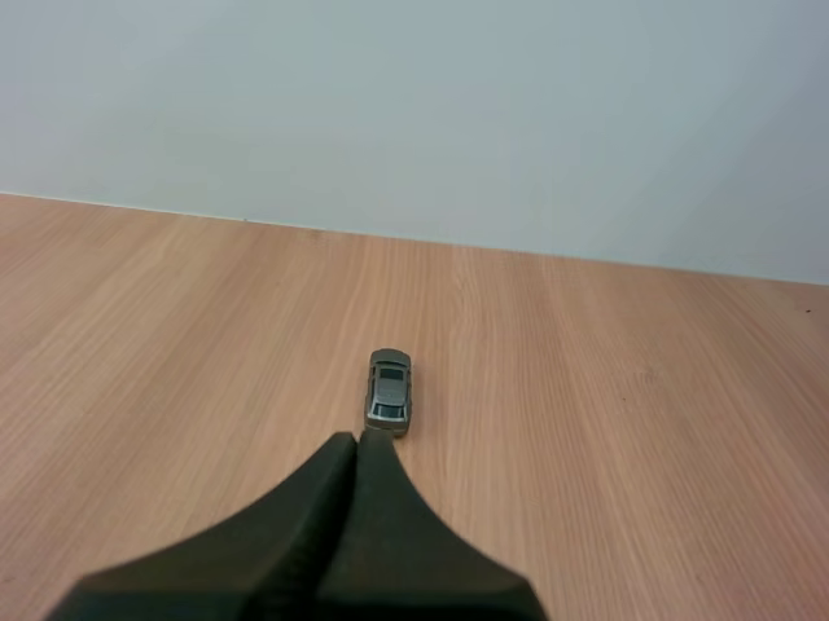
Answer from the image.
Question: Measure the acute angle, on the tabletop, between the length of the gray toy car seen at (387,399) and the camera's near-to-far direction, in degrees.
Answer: 4 deg

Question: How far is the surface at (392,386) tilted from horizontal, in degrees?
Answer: 3 deg

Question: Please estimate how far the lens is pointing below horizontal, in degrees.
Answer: 35 deg

